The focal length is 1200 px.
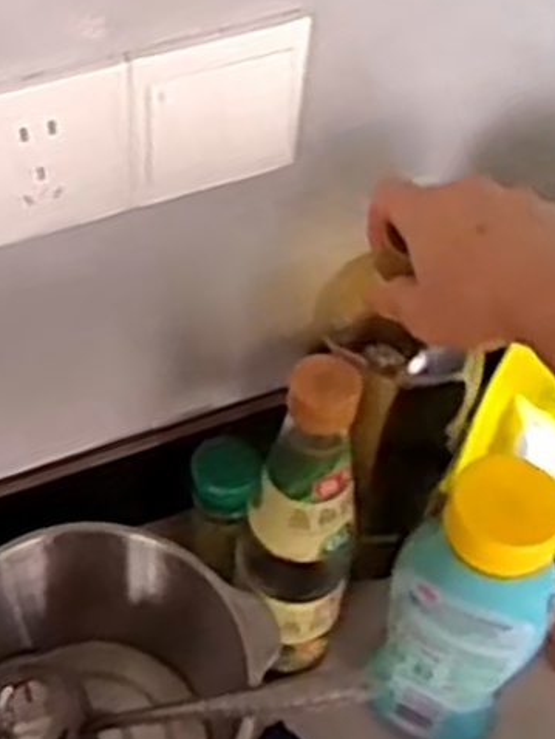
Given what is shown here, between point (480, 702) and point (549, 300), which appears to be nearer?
point (549, 300)

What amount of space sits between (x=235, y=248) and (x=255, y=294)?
32 mm

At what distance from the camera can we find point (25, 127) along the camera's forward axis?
502mm

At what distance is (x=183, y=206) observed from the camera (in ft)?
1.98

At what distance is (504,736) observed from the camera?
0.73 meters

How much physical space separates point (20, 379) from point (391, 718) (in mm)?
298

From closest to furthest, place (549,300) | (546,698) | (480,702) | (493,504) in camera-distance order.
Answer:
(549,300) → (493,504) → (480,702) → (546,698)

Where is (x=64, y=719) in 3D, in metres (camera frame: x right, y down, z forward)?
(-0.124, 0.203, 0.691)

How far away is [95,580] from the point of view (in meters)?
0.65

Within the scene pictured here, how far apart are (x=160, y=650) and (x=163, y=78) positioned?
1.110 ft

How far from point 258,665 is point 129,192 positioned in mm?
261

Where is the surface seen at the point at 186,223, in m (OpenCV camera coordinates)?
(-0.047, -0.074, 0.608)

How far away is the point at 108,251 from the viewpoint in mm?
600

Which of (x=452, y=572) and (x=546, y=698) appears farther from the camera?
(x=546, y=698)

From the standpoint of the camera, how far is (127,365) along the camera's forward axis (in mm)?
636

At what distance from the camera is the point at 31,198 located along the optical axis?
531 mm

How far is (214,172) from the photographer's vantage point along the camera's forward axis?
0.57m

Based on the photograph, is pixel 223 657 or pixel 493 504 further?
pixel 223 657

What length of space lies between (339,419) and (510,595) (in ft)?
0.41

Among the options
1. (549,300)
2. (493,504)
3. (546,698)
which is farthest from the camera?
(546,698)

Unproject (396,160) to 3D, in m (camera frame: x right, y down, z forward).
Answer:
(0.061, -0.110, 0.640)

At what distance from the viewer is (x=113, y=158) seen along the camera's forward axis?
0.54m

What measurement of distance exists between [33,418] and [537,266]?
278 millimetres
